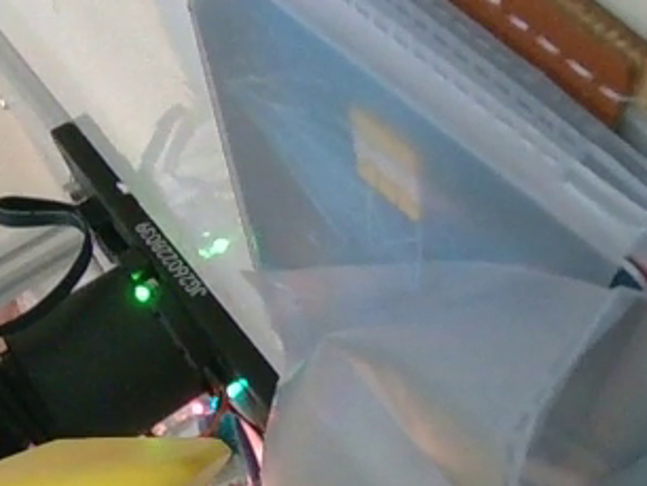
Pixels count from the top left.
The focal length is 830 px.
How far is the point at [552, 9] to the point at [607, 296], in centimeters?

2.6 centimeters

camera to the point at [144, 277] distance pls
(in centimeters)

33.2 centimeters

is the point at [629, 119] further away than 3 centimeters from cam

yes

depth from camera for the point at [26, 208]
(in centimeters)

37.4 centimeters

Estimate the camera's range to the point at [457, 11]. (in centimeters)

7.0 centimeters

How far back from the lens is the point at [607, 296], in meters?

0.070 meters

